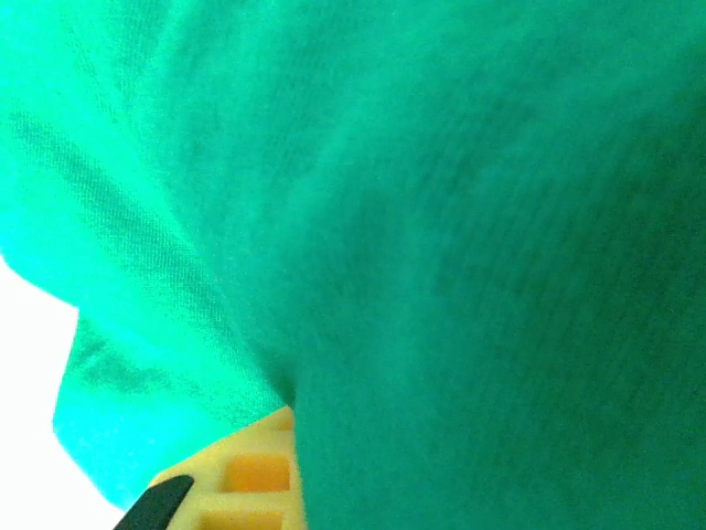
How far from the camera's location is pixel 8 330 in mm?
222

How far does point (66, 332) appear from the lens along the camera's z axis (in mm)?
241

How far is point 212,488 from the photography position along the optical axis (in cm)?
6.0

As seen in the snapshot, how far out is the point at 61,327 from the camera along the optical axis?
239mm

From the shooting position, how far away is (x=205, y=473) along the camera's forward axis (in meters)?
0.064

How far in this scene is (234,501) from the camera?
0.191 feet

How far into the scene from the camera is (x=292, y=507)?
5.9cm

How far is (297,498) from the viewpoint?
5.9cm

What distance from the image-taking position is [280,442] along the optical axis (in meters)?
0.074
